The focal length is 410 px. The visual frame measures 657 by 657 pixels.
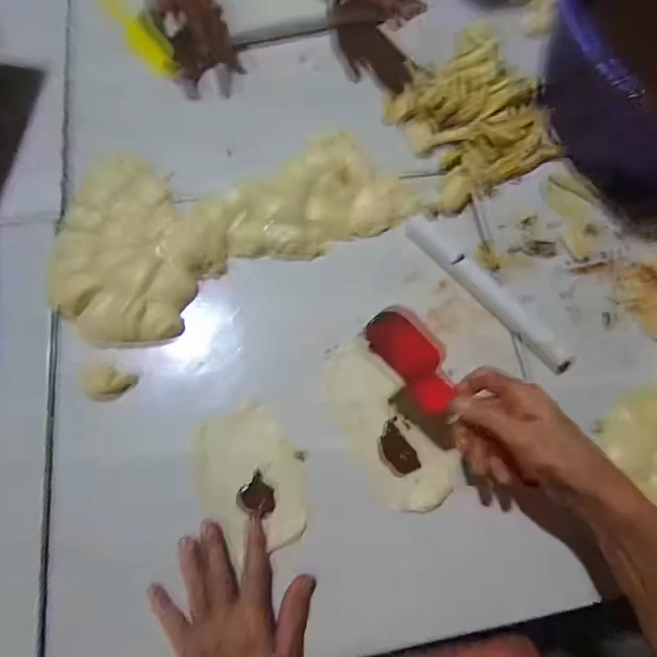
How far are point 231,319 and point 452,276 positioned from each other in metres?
0.264

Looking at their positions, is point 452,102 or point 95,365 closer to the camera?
point 95,365

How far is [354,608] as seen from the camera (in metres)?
0.384

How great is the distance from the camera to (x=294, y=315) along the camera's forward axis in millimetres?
458

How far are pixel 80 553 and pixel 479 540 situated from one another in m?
0.414

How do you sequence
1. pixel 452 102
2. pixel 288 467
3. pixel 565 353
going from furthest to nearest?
pixel 452 102
pixel 565 353
pixel 288 467

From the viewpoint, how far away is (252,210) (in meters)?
0.484

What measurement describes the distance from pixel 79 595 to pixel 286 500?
24.6 cm

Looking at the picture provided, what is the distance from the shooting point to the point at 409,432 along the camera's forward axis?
0.426 metres

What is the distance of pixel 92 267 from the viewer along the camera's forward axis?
448 millimetres

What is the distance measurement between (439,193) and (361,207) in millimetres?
100

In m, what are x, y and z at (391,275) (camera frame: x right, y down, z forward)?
(0.074, -0.062, 0.478)

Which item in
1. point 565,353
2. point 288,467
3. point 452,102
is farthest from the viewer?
point 452,102

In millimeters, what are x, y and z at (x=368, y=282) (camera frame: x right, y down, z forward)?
(46, -53, 471)

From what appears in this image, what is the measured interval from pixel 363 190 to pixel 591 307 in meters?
0.304

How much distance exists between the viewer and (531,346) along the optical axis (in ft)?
1.522

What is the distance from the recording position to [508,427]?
1.058ft

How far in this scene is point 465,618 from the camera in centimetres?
38.4

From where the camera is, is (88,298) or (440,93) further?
(440,93)

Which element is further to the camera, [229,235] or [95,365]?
[229,235]

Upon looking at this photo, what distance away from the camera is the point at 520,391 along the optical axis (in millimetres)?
333

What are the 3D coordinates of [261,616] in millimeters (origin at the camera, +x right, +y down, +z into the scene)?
(-58, 249, 354)

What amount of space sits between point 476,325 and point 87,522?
1.571 ft
